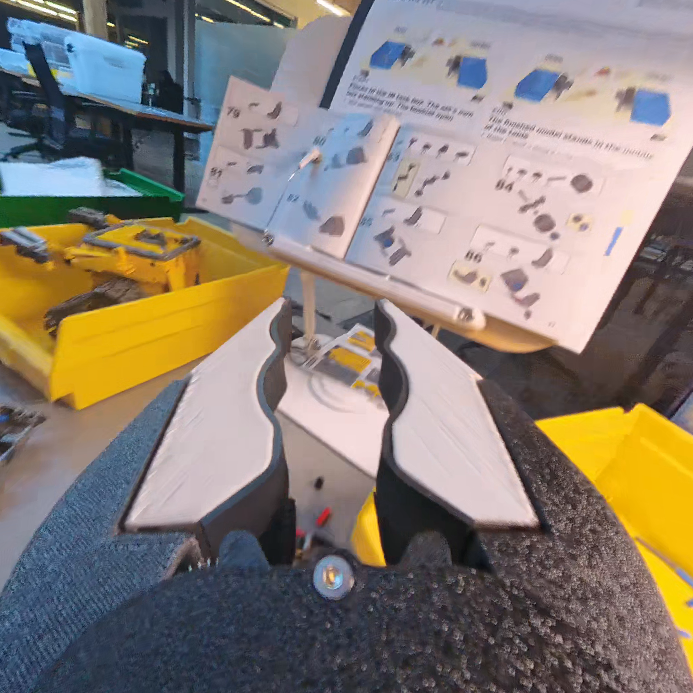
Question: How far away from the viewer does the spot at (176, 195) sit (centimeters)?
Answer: Around 67cm.

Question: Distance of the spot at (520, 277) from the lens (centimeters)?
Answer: Somewhere near 28cm.

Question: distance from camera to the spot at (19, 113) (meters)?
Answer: The camera is 3.23m from the spot at (19, 113).

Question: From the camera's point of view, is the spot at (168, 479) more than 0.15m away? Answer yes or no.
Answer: no

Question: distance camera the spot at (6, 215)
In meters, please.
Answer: 0.48m or so.

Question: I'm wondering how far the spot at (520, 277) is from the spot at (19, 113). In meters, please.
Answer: Best guess: 4.77m.

